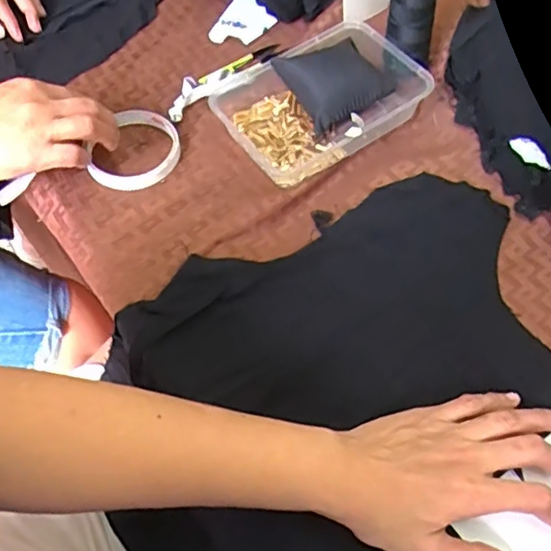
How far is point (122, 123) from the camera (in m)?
0.505
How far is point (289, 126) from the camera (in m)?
0.507
